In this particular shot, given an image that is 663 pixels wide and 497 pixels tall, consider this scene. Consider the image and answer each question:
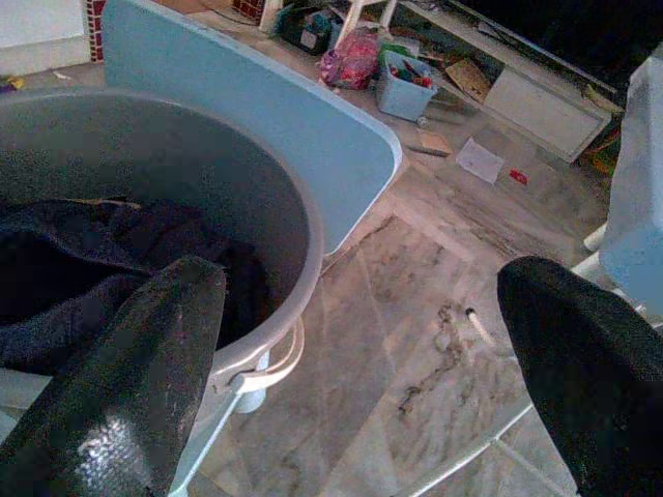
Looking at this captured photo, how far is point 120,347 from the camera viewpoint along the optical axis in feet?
0.21

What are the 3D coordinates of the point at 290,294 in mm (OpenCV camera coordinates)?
(-30, 37, 303)

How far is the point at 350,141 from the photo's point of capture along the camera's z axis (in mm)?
422

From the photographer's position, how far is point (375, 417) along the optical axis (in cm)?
88.5

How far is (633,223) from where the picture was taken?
0.26 m

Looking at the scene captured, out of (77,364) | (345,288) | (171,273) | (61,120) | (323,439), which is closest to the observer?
(77,364)

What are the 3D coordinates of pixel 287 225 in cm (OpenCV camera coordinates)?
(-4.2, -1.7, 39.6)

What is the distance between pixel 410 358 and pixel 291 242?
72.2 centimetres

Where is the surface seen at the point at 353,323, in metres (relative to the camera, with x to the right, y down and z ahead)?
(0.052, 0.195, 1.023)

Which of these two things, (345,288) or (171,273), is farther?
(345,288)

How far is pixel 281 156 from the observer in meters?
0.42

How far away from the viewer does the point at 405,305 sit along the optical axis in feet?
3.66

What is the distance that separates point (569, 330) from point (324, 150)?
0.38 m

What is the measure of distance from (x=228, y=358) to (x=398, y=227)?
1.11m

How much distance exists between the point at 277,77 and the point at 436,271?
0.94m

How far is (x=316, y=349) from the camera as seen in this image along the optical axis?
942 mm

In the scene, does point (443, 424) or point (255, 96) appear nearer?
point (255, 96)

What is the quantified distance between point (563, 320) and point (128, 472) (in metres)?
0.07

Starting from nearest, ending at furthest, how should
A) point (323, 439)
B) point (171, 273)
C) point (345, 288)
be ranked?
1. point (171, 273)
2. point (323, 439)
3. point (345, 288)

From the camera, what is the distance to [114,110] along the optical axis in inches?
16.42

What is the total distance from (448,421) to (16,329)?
2.926 feet

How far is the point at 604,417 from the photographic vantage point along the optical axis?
2.64 inches

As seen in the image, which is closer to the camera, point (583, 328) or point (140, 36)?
point (583, 328)
